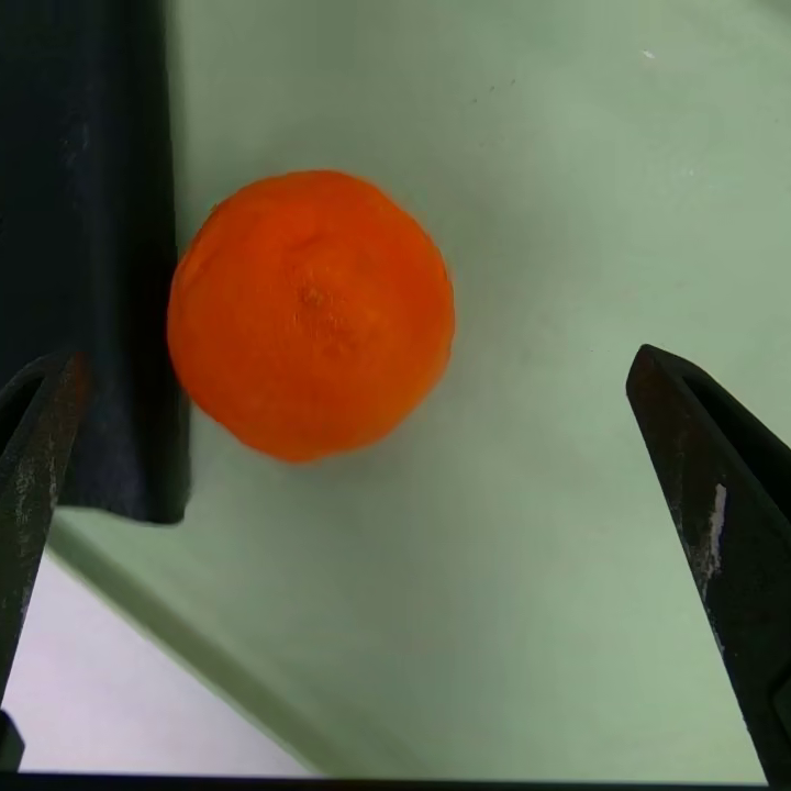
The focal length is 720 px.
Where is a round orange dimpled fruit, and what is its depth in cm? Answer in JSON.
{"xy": [313, 289], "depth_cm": 15.3}
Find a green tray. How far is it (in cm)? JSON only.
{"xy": [689, 168], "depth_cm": 21.1}
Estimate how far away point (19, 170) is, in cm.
19.5
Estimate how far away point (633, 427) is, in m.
0.215
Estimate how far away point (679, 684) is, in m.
0.216
